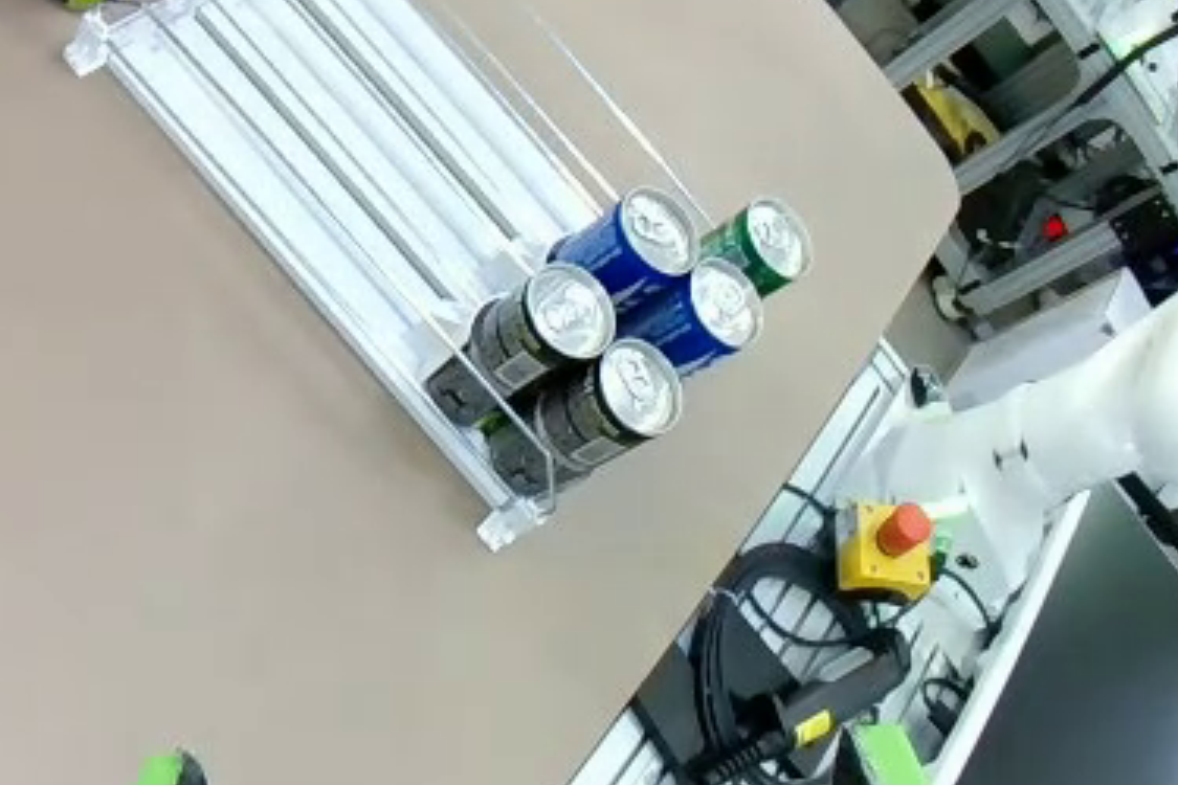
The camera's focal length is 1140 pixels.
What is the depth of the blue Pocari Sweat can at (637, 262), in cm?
59.6
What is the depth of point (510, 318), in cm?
56.5
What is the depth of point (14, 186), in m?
0.568
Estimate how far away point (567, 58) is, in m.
0.805
